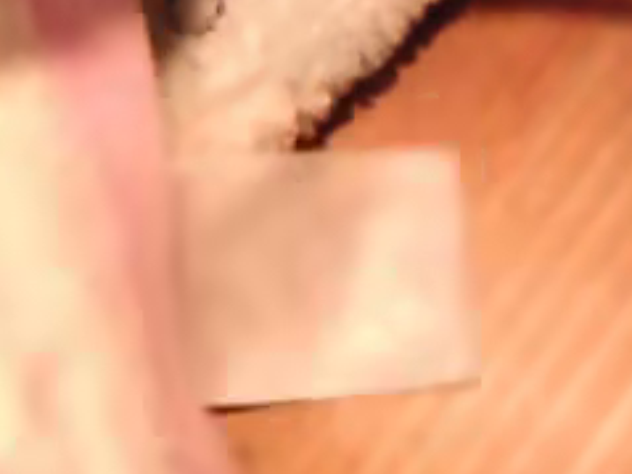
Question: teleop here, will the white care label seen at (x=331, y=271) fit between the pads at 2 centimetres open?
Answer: nope

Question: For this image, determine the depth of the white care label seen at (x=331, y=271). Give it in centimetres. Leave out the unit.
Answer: 14.2

